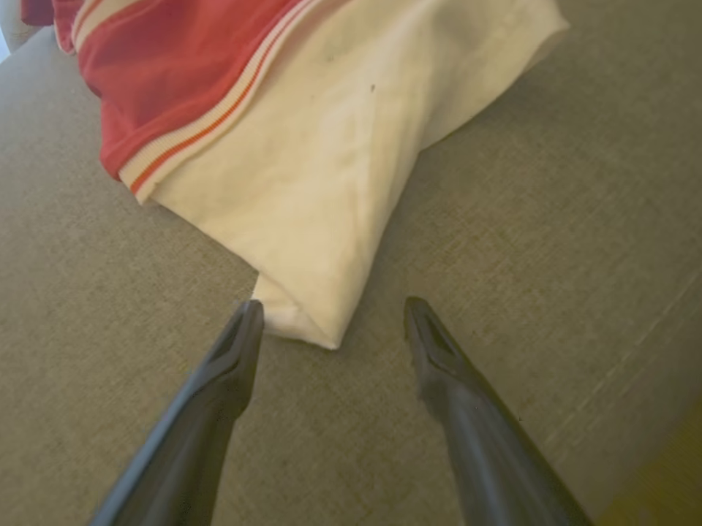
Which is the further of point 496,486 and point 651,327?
point 651,327

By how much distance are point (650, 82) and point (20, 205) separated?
10.00 inches

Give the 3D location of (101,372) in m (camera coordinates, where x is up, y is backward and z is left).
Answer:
(-0.035, -0.108, 0.080)

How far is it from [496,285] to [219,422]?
0.082 metres

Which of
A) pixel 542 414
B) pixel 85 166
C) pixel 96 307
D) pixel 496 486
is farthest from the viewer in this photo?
pixel 85 166

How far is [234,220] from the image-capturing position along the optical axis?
0.388 ft

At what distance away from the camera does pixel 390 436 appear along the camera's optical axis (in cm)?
9.3

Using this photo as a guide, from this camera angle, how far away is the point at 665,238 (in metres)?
0.110

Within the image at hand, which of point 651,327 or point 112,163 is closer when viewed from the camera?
point 651,327

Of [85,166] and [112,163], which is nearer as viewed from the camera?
[112,163]

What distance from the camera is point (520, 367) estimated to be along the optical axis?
0.099 metres

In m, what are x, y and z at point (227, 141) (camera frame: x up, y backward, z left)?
(0.042, -0.124, 0.043)

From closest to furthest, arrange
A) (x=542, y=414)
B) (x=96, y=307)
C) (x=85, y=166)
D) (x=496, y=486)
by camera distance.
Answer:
(x=496, y=486) → (x=542, y=414) → (x=96, y=307) → (x=85, y=166)

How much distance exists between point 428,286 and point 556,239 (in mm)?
42

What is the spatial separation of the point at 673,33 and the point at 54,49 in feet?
1.053

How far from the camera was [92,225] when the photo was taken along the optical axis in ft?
0.436

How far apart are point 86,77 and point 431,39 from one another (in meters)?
0.129

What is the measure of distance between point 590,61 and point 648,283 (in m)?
0.083

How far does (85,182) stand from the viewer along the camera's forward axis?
0.144 m

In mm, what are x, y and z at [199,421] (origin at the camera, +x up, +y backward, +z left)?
(-31, -66, 29)

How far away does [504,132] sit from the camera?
0.407 ft

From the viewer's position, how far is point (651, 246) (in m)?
0.109

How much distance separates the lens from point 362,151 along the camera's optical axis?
0.106 m
